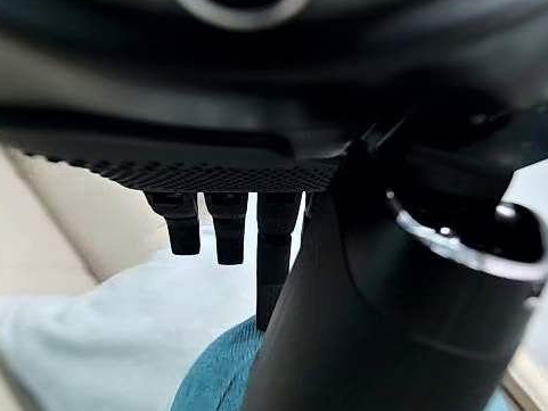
How far into the scene is the spot at (305, 207), counting from the camera? Reply in plain English. Answer: In camera coordinates, the spot at (305, 207) has a depth of 13.4 centimetres.
Of the spot at (259, 320) and the spot at (100, 389), which has the smaller depth? Reply in plain English. Answer: From the camera's viewpoint, the closer of the spot at (259, 320) and the spot at (100, 389) is the spot at (259, 320).
In terms of distance from the camera, does the spot at (264, 159) exceed the spot at (142, 363)? Write 1 for yes and 0 for no. Answer: 0
The spot at (168, 148) is how far from the camera? Reply in plain English. Answer: Seen from the camera, the spot at (168, 148) lies at a depth of 6.4 centimetres.
the depth at the spot at (354, 351)? Reply in plain English. Answer: Measured from the camera, the spot at (354, 351) is 6.1 centimetres away.
